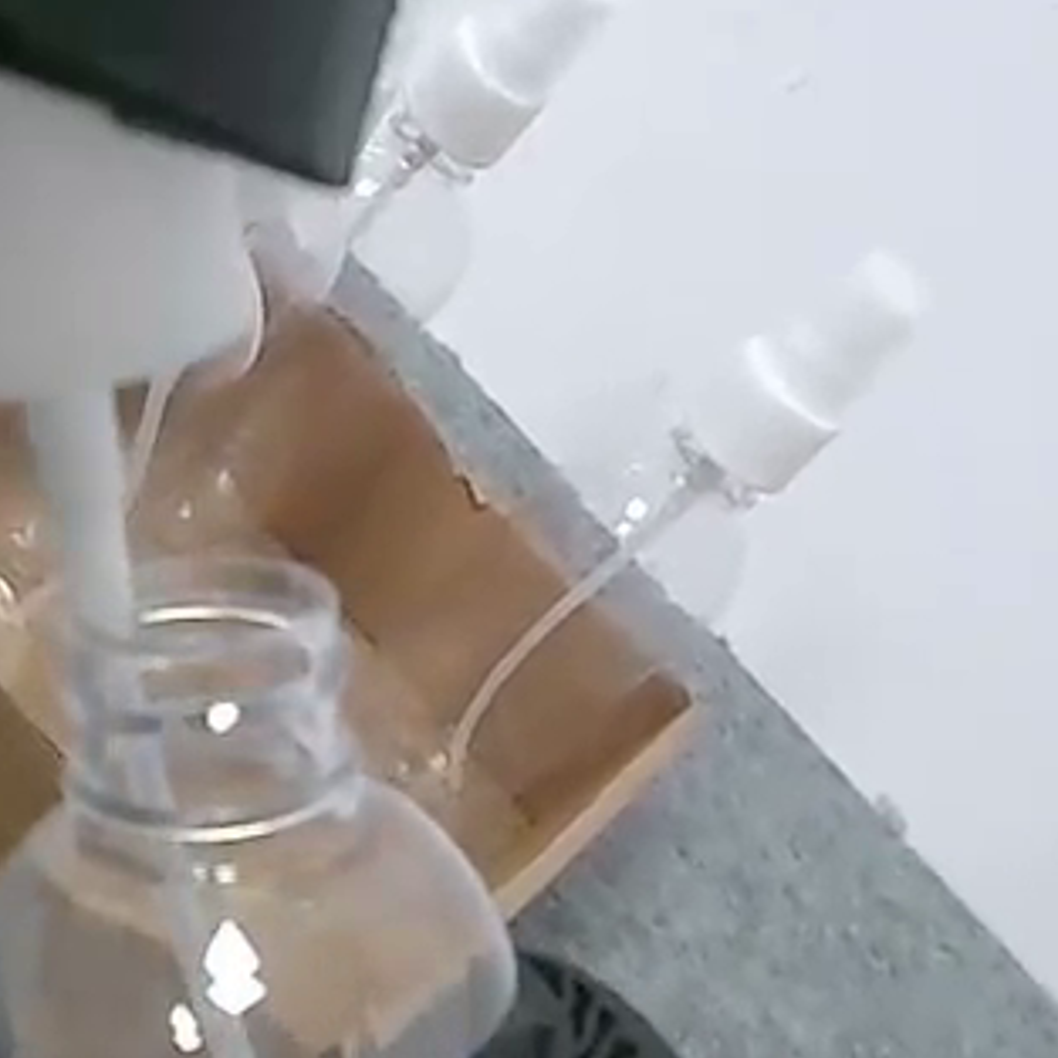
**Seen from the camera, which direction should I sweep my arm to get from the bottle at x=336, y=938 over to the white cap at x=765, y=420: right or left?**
Right

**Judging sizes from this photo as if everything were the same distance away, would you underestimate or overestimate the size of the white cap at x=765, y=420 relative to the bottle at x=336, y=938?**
Underestimate

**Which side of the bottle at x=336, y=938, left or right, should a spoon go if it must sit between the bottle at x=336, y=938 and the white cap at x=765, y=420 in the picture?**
Right

